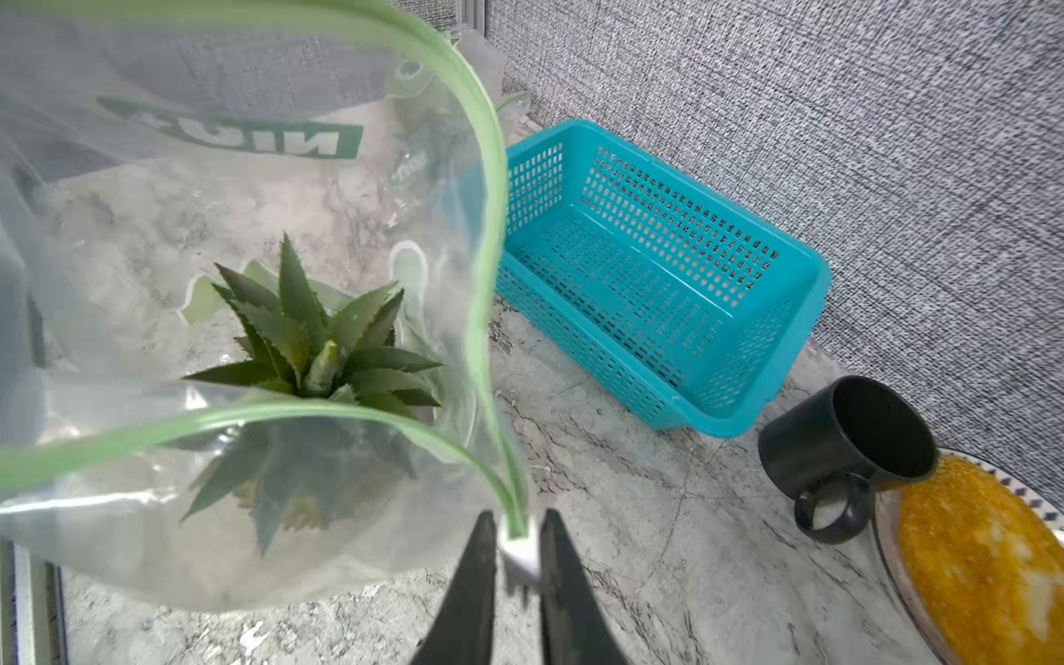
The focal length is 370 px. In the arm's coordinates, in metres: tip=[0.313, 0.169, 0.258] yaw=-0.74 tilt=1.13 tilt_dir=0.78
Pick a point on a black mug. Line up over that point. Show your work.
Black mug: pixel (833, 453)
Going straight down, the gripper lands at: (521, 535)
Offset right in the image ≈ 0.273 m
Offset up in the image ≈ 0.092 m
Image right, in the arm's axes = (cos(yaw), sin(yaw)) = (cos(-0.74), sin(-0.74)) = (0.738, -0.674)
Image up, in the arm's axes = (-sin(yaw), cos(yaw)) = (0.674, 0.738)
Move = offset right × image right + offset up × image up = 0.273 × (0.738, -0.674) + 0.092 × (0.674, 0.738) = (0.263, -0.116) m
Goal = tip + move = (0.313, 0.169) + (0.263, -0.116) = (0.576, 0.053) m
Length of the move = √(0.263² + (-0.116)²) = 0.287 m
Lined up to begin with (within 0.02 m)? 0.287 ≥ 0.02, so no
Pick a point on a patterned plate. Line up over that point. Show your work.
Patterned plate: pixel (884, 527)
Going straight down, the gripper lands at: (521, 535)
Offset right in the image ≈ 0.356 m
Offset up in the image ≈ 0.056 m
Image right, in the arm's axes = (cos(yaw), sin(yaw)) = (cos(-0.74), sin(-0.74)) = (0.738, -0.674)
Image up, in the arm's axes = (-sin(yaw), cos(yaw)) = (0.674, 0.738)
Move = offset right × image right + offset up × image up = 0.356 × (0.738, -0.674) + 0.056 × (0.674, 0.738) = (0.300, -0.199) m
Goal = tip + move = (0.313, 0.169) + (0.300, -0.199) = (0.613, -0.030) m
Length of the move = √(0.300² + (-0.199)²) = 0.360 m
Lined up to begin with (within 0.02 m)? 0.360 ≥ 0.02, so no
